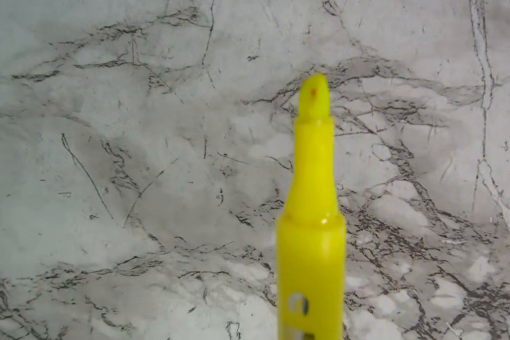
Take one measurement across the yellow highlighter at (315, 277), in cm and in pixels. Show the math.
Actual span ≈ 1.3 cm
Opposite edges: (278, 277), (344, 277)
Apparent span = 344 - 278 = 66 px
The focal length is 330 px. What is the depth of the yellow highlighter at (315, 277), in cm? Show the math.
Distance = focal length × actual span / apparent span = 330 × 1.3 / 66 = 6.5 cm
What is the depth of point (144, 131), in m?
0.202
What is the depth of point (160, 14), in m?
0.211
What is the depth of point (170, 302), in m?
0.190
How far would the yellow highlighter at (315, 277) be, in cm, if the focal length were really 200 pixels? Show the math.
Distance = focal length × actual span / apparent span = 200 × 1.3 / 66 = 3.9 cm
